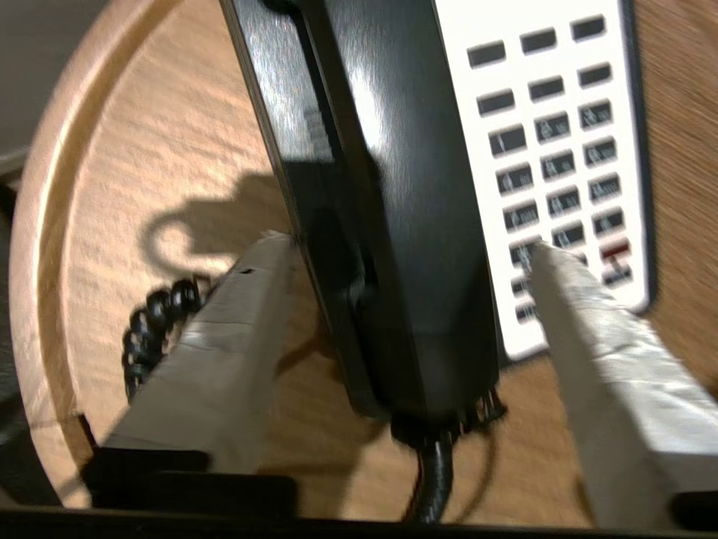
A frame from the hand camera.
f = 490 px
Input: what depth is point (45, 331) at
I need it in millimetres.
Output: 196mm
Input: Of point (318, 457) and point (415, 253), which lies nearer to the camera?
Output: point (415, 253)
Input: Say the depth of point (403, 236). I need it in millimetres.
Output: 159mm
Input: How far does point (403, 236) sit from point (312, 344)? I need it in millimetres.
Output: 87mm
